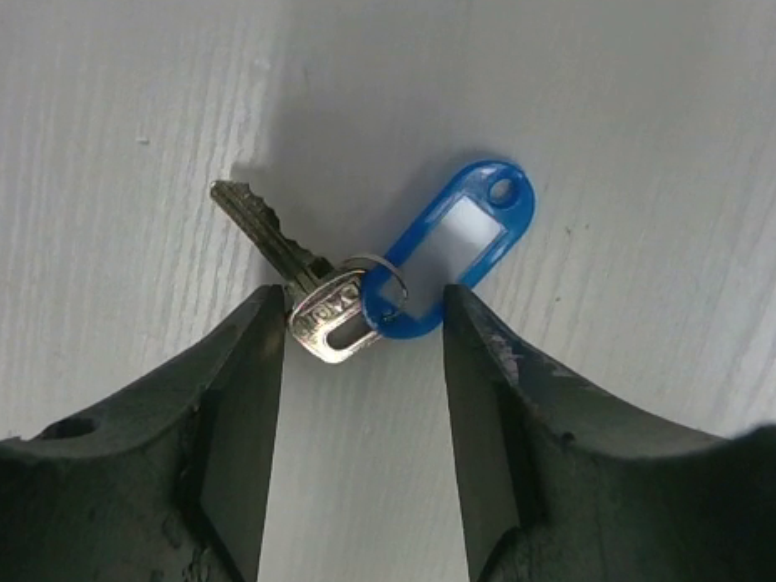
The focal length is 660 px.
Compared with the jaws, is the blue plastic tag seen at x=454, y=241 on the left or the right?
Right

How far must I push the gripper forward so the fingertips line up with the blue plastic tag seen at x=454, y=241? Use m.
Approx. 0.009 m

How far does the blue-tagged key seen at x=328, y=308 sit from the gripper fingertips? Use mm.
Approx. 8 mm

